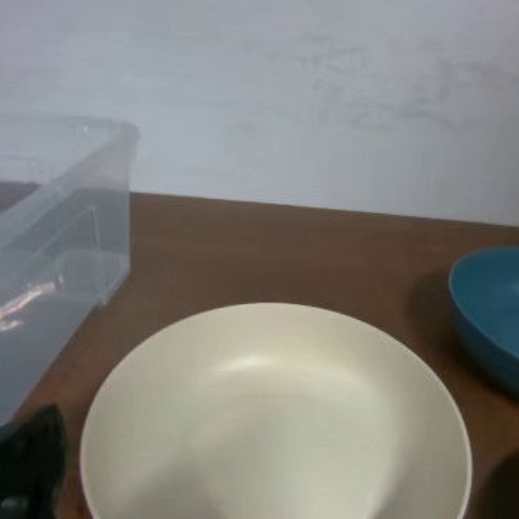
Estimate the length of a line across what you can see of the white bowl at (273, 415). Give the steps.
Actual size ≈ 20.0 cm
Edge pixels: (90, 411), (457, 411)
Apparent size = 457 − 90 = 367 px
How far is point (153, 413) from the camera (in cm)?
28.4
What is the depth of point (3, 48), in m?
0.551
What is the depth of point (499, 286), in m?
0.443
